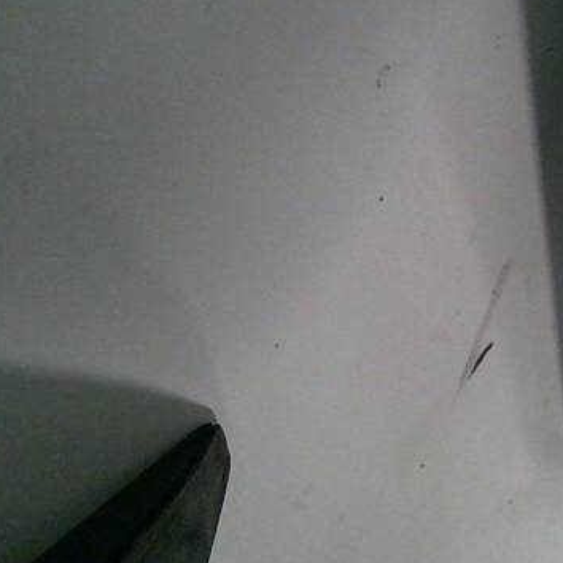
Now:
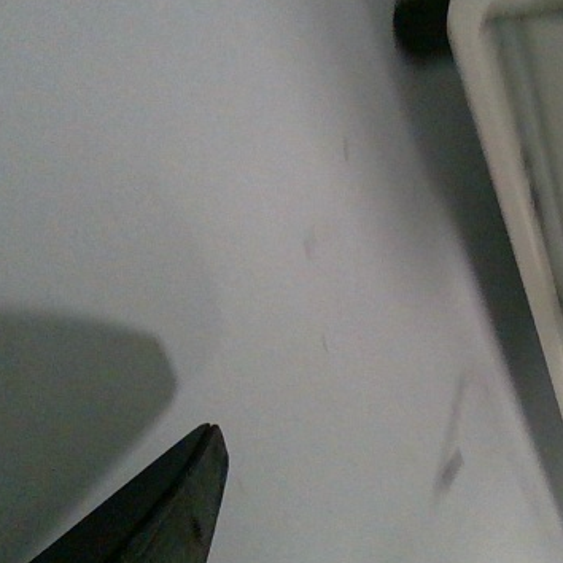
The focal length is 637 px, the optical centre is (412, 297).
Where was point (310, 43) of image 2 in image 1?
out of view
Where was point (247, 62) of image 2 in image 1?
out of view
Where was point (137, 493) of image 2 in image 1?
on the gripper
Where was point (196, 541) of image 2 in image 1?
on the gripper
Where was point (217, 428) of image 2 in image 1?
on the gripper
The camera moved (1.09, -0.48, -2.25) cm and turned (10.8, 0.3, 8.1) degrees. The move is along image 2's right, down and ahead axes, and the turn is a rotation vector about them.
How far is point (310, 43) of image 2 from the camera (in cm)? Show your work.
Same point in image 1: out of view, so can't triangulate
Depth ≈ 12.9 cm
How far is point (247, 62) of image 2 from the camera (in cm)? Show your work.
Same point in image 1: out of view, so can't triangulate
Depth ≈ 11.5 cm
